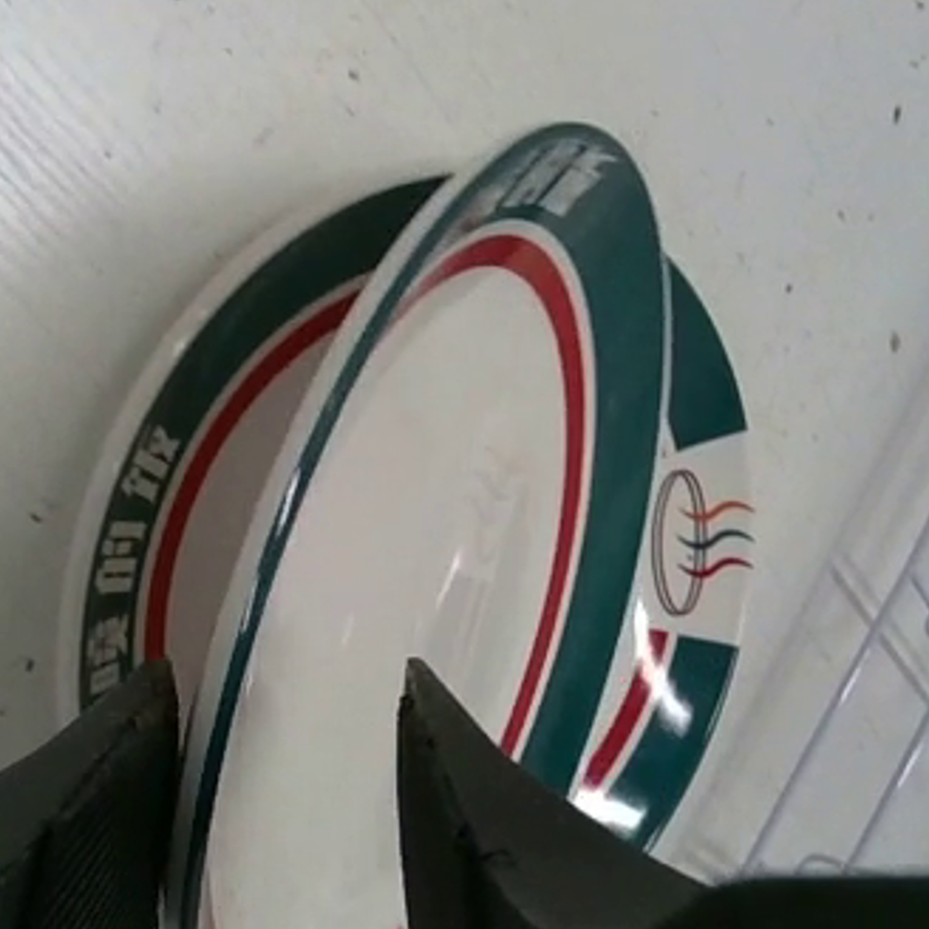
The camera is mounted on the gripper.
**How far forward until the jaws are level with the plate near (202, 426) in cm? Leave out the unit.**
7.2

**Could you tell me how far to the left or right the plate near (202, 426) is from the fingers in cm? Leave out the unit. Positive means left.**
1.9

